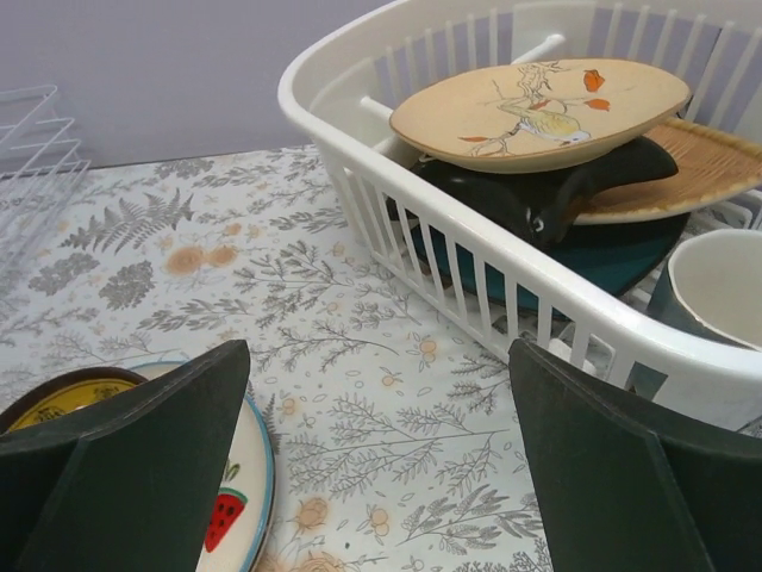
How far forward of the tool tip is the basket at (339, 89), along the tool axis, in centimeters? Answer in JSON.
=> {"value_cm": 29.5}
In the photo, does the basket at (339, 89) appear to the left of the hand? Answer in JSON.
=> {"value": true}
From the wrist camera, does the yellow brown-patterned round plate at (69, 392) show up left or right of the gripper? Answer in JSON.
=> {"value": "left"}
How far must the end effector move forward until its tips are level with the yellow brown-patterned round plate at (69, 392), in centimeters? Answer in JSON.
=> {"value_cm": 6.6}
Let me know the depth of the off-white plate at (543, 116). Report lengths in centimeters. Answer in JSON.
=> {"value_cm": 35.4}
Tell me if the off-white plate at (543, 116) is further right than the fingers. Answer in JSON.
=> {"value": true}
